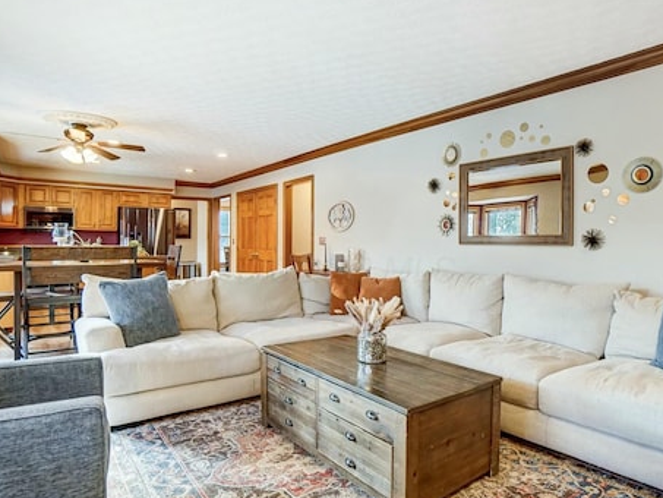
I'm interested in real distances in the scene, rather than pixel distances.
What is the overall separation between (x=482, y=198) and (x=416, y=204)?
32.4 inches

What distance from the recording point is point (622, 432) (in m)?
2.02

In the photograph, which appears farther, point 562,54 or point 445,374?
point 562,54

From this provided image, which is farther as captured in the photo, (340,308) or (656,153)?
(340,308)

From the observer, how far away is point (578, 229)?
130 inches

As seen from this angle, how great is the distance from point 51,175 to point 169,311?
577 centimetres

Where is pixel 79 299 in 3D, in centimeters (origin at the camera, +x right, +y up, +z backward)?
(-229, -47, -430)

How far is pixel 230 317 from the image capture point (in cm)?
385

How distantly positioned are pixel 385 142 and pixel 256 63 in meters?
2.12

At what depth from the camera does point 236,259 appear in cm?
828

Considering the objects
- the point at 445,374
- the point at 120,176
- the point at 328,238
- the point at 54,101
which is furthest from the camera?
the point at 120,176

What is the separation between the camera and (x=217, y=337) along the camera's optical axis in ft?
10.9

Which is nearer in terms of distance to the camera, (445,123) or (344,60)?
(344,60)

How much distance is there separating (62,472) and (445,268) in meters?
3.73

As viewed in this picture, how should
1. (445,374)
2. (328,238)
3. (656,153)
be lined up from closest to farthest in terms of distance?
(445,374)
(656,153)
(328,238)

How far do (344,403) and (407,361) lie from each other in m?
0.53

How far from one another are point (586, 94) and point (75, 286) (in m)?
4.87

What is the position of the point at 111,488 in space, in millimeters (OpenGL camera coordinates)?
(-1027, -1130, -2158)

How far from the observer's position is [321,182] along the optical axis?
6048mm

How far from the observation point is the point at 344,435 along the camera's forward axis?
2121mm

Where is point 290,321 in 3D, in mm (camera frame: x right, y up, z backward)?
(-347, -636, -3954)

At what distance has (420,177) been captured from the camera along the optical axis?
4625 millimetres

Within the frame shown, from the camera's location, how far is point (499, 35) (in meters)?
2.73
